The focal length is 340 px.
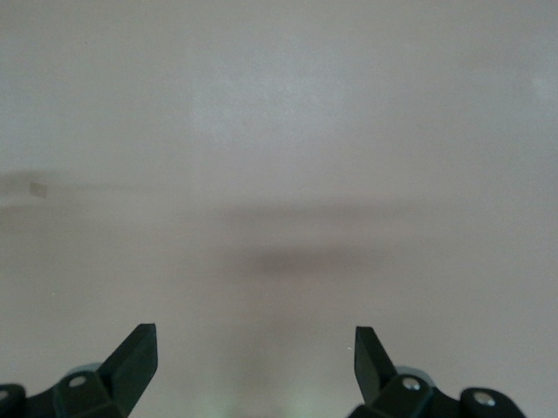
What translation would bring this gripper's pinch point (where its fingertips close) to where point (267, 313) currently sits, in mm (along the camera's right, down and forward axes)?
(-15, 128, 451)

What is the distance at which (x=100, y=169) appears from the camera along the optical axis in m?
0.572

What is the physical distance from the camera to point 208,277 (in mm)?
604

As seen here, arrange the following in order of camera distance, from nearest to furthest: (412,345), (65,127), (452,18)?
(452,18) → (65,127) → (412,345)

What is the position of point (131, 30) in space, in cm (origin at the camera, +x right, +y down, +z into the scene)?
(-23.7, -28.6, 52.8)

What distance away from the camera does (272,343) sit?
2.056ft

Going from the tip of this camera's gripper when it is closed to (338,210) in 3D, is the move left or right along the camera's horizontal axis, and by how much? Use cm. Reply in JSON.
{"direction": "right", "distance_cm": 10.9}

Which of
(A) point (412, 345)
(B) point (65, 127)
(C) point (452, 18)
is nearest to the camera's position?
(C) point (452, 18)

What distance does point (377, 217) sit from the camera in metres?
0.577

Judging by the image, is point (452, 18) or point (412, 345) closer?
point (452, 18)

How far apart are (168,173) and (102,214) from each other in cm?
14.2

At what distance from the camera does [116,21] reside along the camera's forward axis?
52.7 cm

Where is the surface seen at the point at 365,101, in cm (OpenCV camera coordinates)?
(13.6, -17.6, 54.1)

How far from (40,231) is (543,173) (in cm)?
87.1

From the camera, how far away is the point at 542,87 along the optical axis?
53.1cm

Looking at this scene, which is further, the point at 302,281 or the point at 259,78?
the point at 302,281

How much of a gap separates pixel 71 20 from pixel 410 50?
537 millimetres

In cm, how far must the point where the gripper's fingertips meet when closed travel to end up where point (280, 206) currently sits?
41.9

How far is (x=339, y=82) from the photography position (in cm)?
53.7

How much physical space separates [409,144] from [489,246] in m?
0.230

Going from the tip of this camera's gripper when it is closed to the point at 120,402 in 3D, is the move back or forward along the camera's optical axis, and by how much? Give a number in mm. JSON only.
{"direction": "back", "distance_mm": 45}

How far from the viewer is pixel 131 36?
53.0cm

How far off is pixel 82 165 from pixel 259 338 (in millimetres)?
437

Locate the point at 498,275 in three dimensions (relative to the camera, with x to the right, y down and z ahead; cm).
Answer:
(38.4, 11.6, 59.1)

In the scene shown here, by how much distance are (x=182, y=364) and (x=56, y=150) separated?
0.447 meters

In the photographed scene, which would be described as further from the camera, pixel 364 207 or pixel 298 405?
pixel 298 405

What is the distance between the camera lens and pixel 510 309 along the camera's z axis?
602mm
